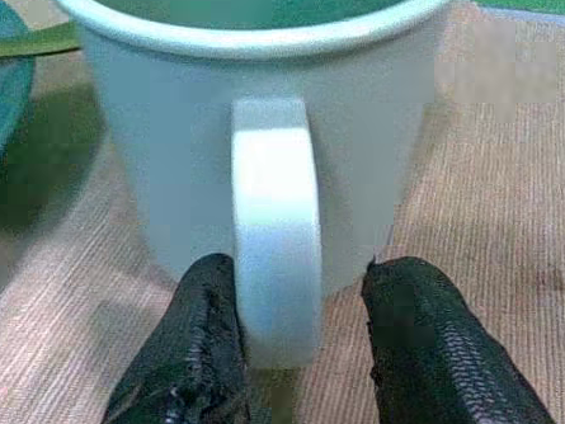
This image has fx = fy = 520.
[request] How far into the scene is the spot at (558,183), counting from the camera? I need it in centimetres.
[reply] 16 cm
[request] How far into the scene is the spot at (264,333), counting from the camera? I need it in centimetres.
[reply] 8 cm
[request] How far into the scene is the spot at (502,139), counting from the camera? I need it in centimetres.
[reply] 17 cm
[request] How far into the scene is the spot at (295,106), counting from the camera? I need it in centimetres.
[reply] 9 cm
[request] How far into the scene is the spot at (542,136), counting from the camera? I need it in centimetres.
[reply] 17 cm
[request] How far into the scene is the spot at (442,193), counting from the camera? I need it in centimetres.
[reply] 16 cm
